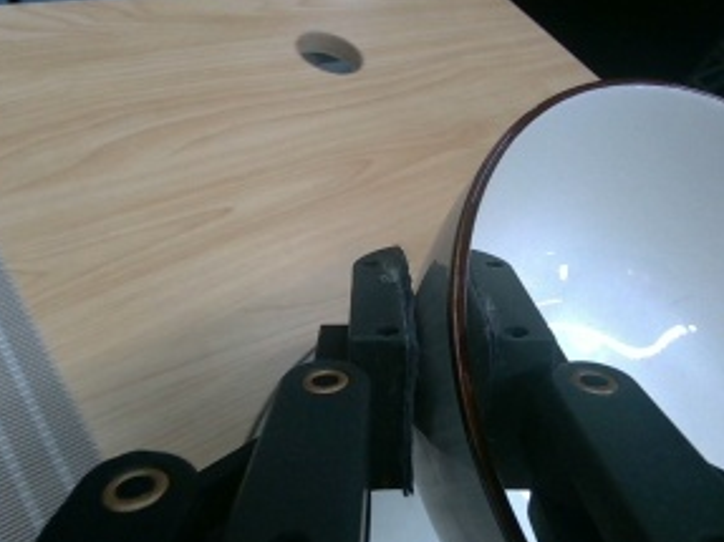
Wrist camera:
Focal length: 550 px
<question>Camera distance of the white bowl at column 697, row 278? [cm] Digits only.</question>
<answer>17.5</answer>
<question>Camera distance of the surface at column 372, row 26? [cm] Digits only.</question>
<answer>43.8</answer>
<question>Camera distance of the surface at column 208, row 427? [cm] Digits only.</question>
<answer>22.1</answer>
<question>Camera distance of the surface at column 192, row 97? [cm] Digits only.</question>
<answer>33.2</answer>
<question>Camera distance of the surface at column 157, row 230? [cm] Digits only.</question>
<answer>26.9</answer>
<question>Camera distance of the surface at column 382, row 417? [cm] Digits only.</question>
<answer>8.1</answer>
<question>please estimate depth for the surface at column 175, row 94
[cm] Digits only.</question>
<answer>32.9</answer>
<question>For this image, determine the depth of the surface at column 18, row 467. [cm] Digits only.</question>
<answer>19.4</answer>
